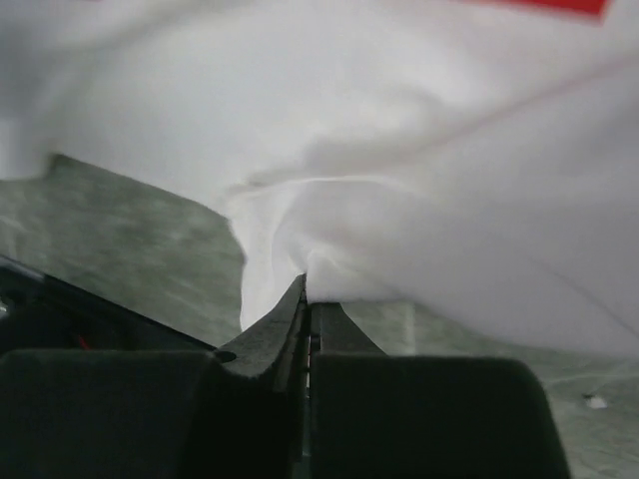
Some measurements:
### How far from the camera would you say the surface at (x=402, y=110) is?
About 16.1 cm from the camera.

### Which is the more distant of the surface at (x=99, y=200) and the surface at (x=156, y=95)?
The surface at (x=99, y=200), it's more distant.

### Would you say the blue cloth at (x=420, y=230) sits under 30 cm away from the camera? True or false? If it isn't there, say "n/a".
n/a

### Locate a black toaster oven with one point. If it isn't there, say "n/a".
n/a

